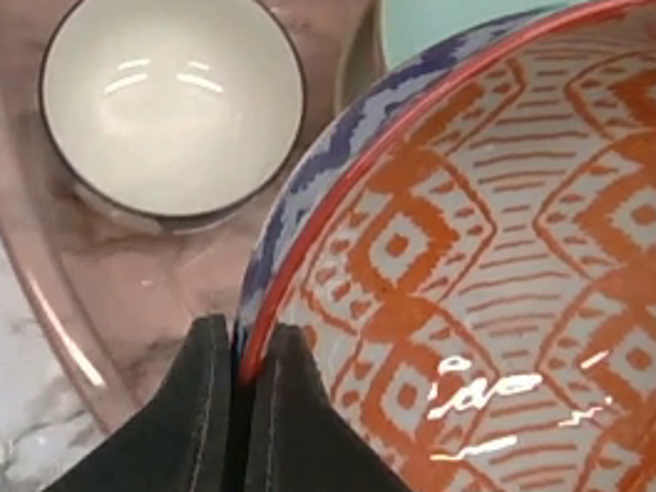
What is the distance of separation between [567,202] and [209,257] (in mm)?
299

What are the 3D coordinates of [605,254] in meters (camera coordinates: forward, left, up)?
(0.189, -0.053, -0.002)

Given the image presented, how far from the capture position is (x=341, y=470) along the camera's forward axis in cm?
8.9

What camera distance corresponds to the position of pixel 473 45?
0.420 feet

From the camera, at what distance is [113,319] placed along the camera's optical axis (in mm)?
445

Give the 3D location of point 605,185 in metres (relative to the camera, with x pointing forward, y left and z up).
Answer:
(0.182, -0.051, 0.011)

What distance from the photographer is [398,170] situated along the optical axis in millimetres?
168

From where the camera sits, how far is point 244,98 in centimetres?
43.6

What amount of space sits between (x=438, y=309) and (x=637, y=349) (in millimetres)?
41

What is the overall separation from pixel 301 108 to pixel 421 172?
0.255 m

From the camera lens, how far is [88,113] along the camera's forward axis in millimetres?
411

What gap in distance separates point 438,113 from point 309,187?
43 millimetres

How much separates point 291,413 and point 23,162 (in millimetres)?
215

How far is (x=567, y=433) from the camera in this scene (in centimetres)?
19.3

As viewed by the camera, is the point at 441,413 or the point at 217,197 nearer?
the point at 441,413

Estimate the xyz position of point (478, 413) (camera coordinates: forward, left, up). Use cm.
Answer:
(19.2, -2.9, -3.3)

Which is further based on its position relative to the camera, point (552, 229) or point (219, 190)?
point (219, 190)

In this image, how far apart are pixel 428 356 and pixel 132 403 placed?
0.421 feet

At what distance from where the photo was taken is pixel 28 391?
42.8cm

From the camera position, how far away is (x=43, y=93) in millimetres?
394
